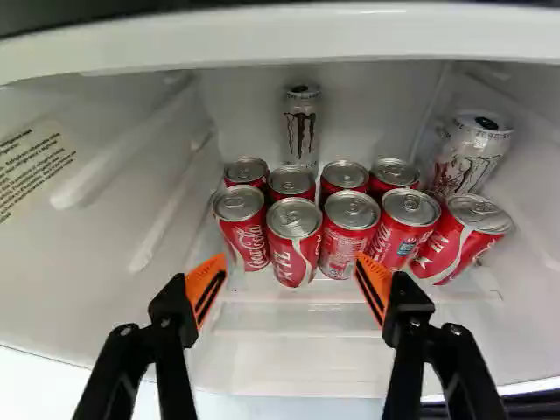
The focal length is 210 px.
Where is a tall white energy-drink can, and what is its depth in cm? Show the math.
Position in the image: (300, 148)
Endpoints: (284, 129), (317, 131)
Apparent span = sqrt((317 - 284)^2 + (131 - 129)^2) = 33 px
Actual span ≈ 5.2 cm
Distance from the camera = focal length * actual span / apparent span = 210 * 5.2 / 33 = 33.1 cm
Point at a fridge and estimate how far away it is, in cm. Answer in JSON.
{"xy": [135, 105], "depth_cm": 19.7}
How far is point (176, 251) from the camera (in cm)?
26.4
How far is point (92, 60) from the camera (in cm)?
9.0
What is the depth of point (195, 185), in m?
0.312
